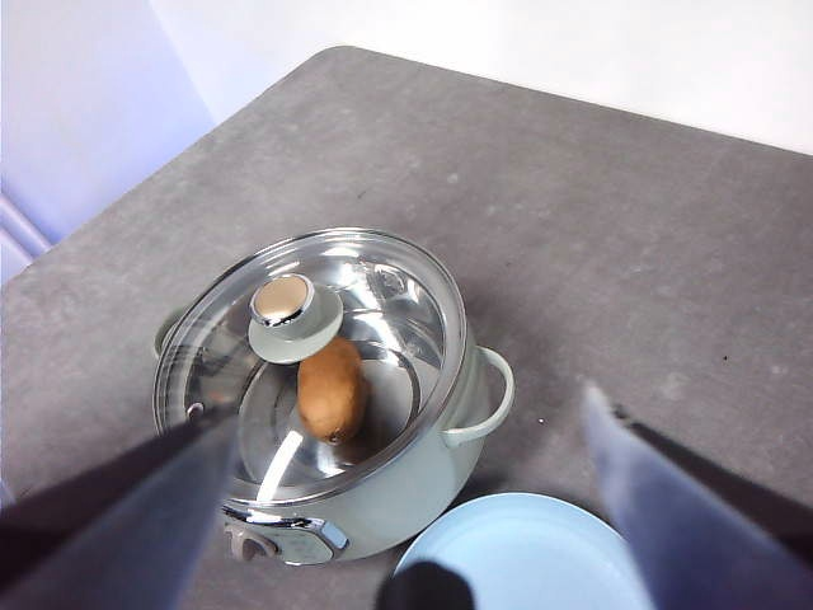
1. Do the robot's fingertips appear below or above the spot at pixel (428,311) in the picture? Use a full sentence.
In the picture, the robot's fingertips are below the spot at pixel (428,311).
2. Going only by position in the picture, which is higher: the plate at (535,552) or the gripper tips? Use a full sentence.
In the picture, the gripper tips appear higher than the plate at (535,552).
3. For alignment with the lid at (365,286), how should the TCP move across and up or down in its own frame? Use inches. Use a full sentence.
The sideways and vertical offset from the gripper's axis to the lid at (365,286) is 2 inches left and 4 inches down.
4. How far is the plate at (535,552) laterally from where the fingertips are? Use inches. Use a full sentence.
Measured left/right from the fingertips, the plate at (535,552) sits 3 inches right.
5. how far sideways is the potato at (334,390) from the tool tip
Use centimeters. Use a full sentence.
Lining my fingers up with the potato at (334,390) takes a sideways move of 6 centimeters left.
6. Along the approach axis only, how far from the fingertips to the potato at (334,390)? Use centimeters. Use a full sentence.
Measured along the approach axis, the fingertips are short of the potato at (334,390) by 26 centimeters.
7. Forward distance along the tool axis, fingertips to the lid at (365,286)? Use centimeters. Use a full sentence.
The remaining forward travel before the fingers are even with the lid at (365,286) is 36 centimeters.
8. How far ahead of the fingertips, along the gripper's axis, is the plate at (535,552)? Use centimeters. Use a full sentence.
Looking down the gripper's axis, the fingertips are behind the plate at (535,552) by 22 centimeters.
